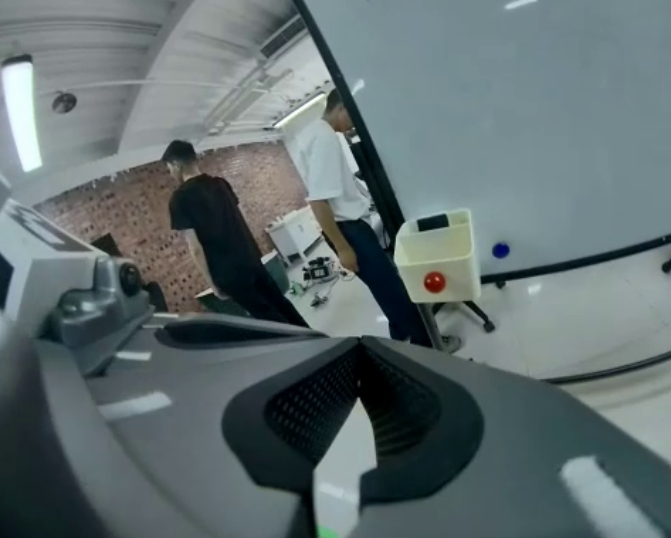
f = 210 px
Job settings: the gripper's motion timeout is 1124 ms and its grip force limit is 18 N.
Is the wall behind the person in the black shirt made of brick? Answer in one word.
Yes
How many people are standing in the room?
There are two people standing in the room.
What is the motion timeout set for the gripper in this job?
The motion timeout is set to 1124 ms.
Does pixel (450,186) lie farther from the camera than pixel (229,68)?
no
Estimate the distance between the camera and pixel (392,56). A rough figure will do.
22 centimeters
How much further from the lens than pixel (407,80) is pixel (223,57)? A rough figure will do.
102 centimeters
Which is farther out, the eraser at (436,220) or pixel (508,294)?
pixel (508,294)
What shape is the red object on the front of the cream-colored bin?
The red object is round.
